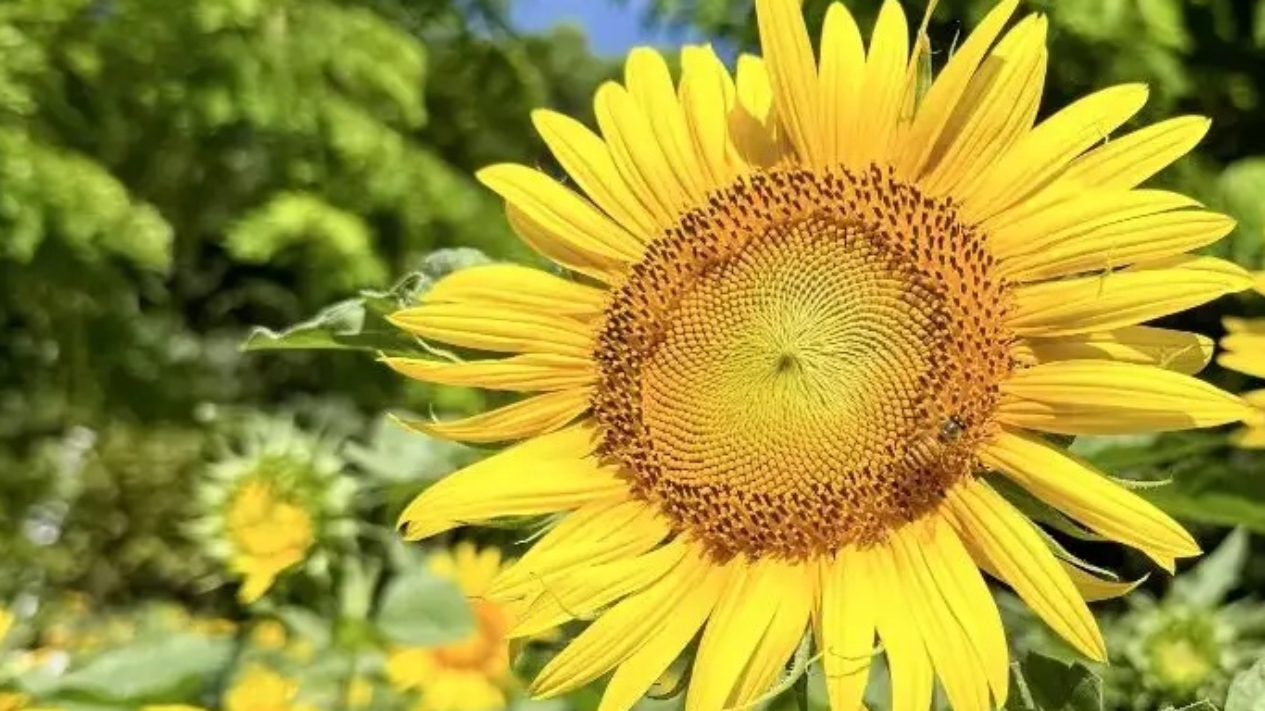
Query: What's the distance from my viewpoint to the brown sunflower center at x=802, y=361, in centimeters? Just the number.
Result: 66.2
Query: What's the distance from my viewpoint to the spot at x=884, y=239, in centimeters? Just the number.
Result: 66.0
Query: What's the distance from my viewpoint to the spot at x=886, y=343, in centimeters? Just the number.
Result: 65.4
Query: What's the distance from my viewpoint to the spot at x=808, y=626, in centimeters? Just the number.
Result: 62.4
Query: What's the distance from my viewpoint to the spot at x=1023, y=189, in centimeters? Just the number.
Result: 64.4
